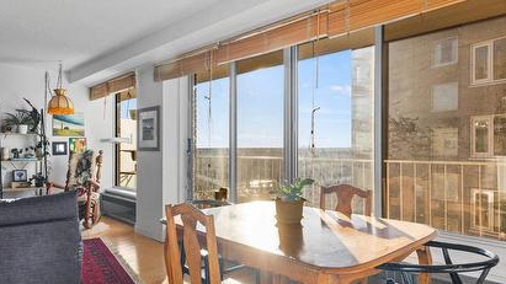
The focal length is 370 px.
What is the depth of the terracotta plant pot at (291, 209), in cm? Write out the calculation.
Edge pixels: (275, 211), (303, 211)
True size ≈ 14.7 cm
Size in pixels = 303 − 275 = 28 px
Distance from the camera = focal length × true size ÷ size in pixels = 370 × 14.7 ÷ 28 = 194.2 cm
